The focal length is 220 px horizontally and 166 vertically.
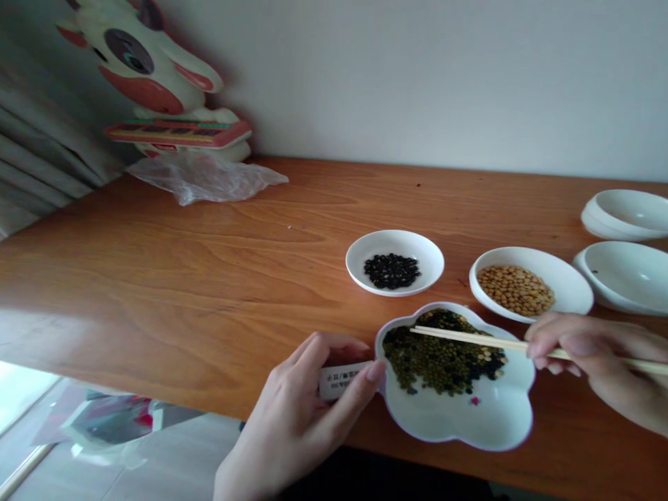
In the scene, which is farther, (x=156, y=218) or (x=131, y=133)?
(x=131, y=133)

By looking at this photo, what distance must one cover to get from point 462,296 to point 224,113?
61.8 centimetres

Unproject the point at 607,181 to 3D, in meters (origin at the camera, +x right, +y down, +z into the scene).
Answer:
(0.566, -0.191, 0.361)

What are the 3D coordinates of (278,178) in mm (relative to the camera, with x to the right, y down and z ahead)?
(-107, -194, 462)

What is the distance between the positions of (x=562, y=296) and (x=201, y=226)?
1.809 ft

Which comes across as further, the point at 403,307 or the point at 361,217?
the point at 361,217

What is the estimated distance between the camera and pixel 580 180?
0.372 metres

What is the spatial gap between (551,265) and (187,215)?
58.3 centimetres

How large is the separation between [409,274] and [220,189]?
0.426 m

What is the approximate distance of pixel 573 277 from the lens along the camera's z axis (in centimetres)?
20.0

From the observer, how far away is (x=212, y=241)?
39.6cm

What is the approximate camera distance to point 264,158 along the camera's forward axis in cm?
57.5

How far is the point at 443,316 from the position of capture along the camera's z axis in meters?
0.231

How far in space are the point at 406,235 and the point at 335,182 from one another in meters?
0.270

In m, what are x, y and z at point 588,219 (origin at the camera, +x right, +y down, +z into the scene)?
(0.395, -0.064, 0.275)

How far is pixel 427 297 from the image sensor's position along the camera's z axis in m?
0.267

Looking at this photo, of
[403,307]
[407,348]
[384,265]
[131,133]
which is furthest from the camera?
[131,133]

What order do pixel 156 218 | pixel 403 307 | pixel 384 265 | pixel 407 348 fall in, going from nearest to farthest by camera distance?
1. pixel 407 348
2. pixel 403 307
3. pixel 384 265
4. pixel 156 218

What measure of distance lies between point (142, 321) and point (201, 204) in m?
0.282

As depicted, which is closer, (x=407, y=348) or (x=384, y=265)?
(x=407, y=348)

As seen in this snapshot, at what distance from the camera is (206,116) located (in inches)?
19.13

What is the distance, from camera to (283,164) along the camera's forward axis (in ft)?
1.792

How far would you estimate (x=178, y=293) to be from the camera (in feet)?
1.096
